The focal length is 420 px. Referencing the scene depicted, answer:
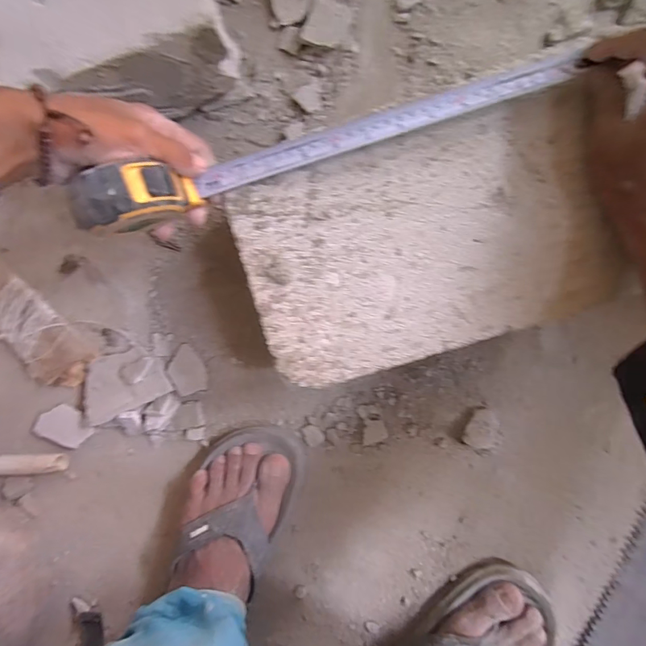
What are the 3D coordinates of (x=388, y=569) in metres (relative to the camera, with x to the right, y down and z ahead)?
(0.072, 0.271, 0.457)

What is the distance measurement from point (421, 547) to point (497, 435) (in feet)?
0.48

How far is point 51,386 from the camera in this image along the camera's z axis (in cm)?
50.1

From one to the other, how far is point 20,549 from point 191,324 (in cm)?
30.4

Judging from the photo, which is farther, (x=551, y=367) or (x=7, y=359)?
(x=7, y=359)

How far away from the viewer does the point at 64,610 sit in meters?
0.49

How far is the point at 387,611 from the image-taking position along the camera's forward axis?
0.46 m

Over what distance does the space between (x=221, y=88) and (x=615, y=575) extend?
636mm

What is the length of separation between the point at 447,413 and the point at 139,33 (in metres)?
0.45

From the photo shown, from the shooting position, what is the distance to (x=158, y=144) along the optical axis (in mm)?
298

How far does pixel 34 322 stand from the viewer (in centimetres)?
47.9

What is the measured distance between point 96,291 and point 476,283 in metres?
0.42

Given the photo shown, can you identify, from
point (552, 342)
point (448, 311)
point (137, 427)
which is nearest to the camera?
point (448, 311)

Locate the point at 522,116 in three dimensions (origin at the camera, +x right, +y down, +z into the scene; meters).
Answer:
(0.154, -0.159, 0.321)

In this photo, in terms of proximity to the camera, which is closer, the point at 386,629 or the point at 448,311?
the point at 448,311

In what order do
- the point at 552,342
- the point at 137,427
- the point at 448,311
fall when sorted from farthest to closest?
the point at 137,427 > the point at 552,342 > the point at 448,311

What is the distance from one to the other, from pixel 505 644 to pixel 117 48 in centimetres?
64.7

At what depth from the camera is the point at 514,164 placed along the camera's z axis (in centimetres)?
32.3

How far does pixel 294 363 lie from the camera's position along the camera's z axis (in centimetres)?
34.6

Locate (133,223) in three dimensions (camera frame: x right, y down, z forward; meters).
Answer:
(-0.141, -0.074, 0.310)

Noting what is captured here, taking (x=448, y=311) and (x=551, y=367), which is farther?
(x=551, y=367)

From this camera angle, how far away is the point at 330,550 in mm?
467

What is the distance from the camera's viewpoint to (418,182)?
1.087 feet
